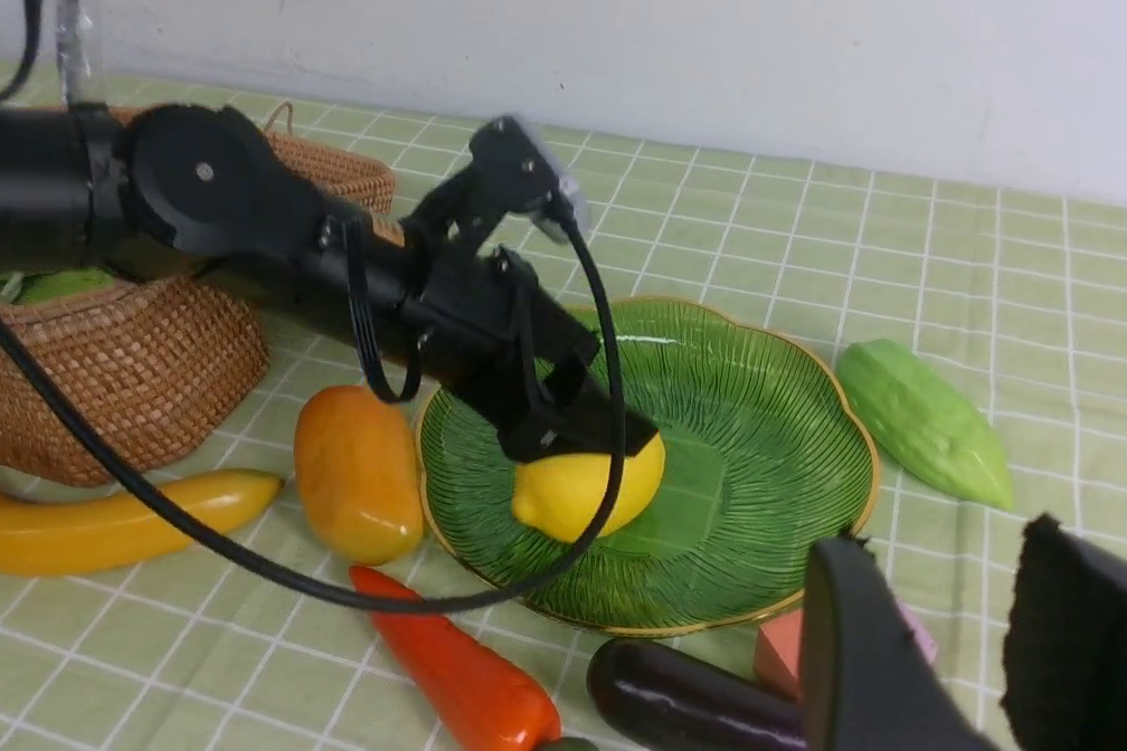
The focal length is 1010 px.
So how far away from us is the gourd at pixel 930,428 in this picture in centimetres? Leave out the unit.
56.3

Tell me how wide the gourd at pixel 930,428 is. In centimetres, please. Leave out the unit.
5.3

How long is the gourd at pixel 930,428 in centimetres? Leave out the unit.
12.5

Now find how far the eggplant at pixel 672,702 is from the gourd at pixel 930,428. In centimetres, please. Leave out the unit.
22.6

